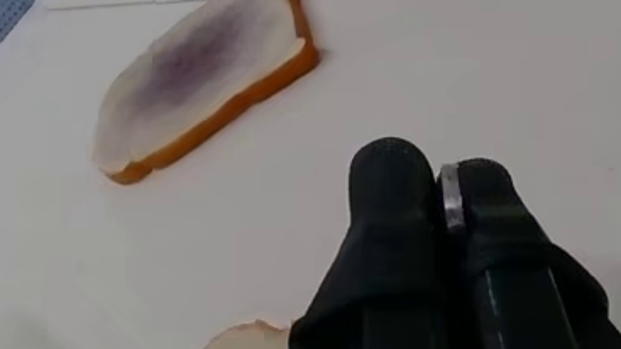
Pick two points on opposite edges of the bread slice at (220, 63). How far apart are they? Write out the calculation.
True span ~ 13.5 cm
Opposite edges: (95, 159), (299, 3)
Span in pixels = sqrt((299 - 95)**2 + (159 - 3)**2) = 257 px
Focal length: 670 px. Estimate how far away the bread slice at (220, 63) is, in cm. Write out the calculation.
Depth = focal length * true span / span in pixels = 670 * 13.5 / 257 = 35.2 cm
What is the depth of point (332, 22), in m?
0.313
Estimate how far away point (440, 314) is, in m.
0.064
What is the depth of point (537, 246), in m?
0.072
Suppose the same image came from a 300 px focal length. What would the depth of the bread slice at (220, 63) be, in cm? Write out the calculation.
Depth = focal length * true span / span in pixels = 300 * 13.5 / 257 = 15.8 cm
